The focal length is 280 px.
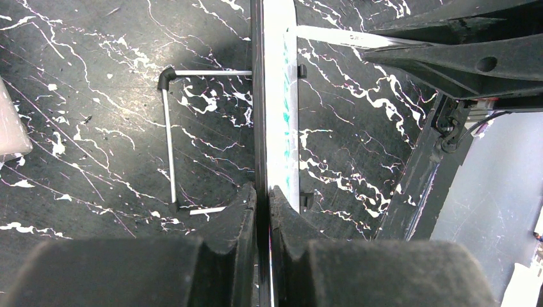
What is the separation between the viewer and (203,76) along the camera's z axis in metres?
0.305

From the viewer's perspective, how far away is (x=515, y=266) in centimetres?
61.8

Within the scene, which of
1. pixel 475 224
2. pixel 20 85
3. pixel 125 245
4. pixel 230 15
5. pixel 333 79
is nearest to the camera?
pixel 125 245

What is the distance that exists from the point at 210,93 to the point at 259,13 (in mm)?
190

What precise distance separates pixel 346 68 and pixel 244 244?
36.8cm

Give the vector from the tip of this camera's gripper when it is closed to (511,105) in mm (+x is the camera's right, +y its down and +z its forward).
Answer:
(160, -51, 26)

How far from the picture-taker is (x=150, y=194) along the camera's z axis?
289 mm

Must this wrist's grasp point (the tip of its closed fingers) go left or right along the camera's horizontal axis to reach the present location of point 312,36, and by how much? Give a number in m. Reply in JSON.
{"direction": "right", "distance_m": 0.035}

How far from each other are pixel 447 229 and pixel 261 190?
51.6 cm

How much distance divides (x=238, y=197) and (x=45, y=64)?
24.9 cm

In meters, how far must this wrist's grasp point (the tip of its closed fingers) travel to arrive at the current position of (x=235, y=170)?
0.181

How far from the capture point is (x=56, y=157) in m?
0.253

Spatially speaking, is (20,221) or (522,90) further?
(20,221)

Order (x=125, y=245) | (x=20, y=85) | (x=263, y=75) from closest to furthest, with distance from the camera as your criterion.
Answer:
(x=125, y=245), (x=263, y=75), (x=20, y=85)

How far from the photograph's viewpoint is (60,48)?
0.821 ft

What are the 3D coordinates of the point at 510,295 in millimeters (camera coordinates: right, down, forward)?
(548, 312, 615)

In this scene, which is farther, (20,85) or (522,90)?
(20,85)

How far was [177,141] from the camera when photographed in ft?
0.976

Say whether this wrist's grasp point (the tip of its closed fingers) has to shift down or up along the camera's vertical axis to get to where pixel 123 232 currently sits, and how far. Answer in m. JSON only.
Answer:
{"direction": "down", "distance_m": 0.060}

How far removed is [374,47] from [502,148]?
0.566m

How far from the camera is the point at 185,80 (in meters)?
0.298

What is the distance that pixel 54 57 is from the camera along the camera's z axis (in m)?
0.249

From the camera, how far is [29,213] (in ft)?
0.812

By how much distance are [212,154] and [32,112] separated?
168 millimetres

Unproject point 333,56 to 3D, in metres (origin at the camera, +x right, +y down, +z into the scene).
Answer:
(0.092, -0.137, 0.378)

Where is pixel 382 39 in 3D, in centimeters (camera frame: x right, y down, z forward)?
(8.0, -8.0, 18.8)

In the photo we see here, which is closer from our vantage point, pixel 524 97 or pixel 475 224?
pixel 524 97
